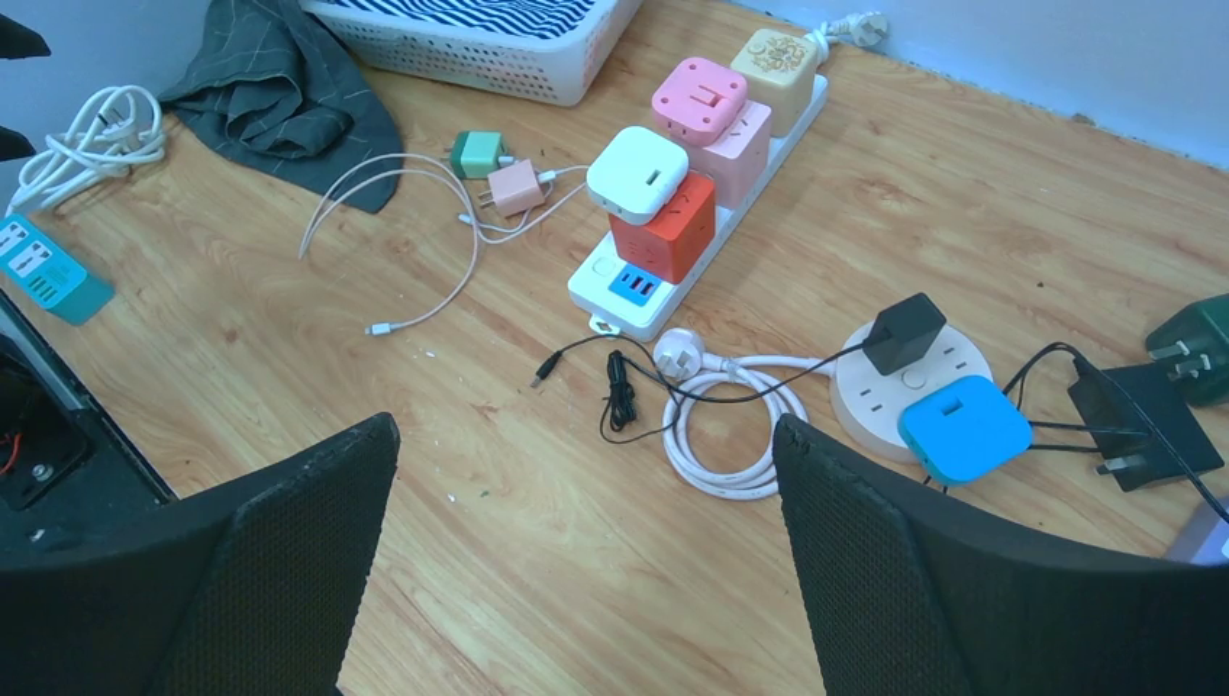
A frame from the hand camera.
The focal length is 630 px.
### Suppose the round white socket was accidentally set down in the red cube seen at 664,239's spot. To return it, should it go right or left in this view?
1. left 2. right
2

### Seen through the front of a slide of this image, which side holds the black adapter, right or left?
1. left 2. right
2

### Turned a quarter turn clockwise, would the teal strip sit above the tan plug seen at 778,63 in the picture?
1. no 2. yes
2

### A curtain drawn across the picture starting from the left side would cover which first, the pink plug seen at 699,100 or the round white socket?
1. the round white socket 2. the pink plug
2

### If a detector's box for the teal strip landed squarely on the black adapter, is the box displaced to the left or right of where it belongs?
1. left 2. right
2

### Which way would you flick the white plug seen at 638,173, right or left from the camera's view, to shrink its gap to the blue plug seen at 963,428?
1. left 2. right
2

